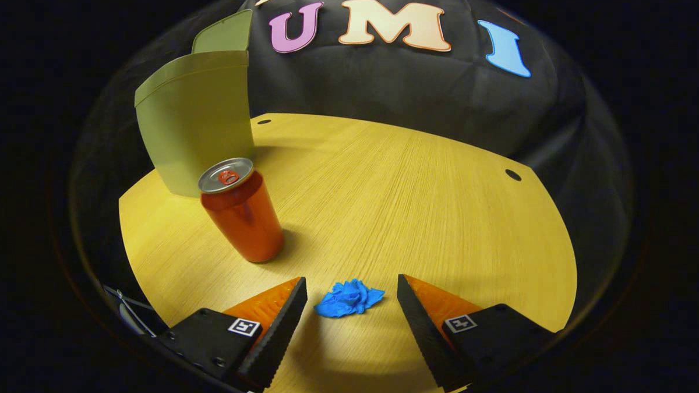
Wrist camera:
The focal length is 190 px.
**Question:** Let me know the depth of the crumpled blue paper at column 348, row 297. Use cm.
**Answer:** Around 13.8 centimetres.

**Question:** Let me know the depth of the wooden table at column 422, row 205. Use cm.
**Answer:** Around 25.6 centimetres.

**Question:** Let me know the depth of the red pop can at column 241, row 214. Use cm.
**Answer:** Around 13.2 centimetres.

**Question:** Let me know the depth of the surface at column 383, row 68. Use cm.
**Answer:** Around 44.2 centimetres.

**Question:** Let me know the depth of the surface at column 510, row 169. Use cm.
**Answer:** Around 37.5 centimetres.

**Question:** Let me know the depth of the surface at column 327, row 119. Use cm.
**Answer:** Around 57.6 centimetres.

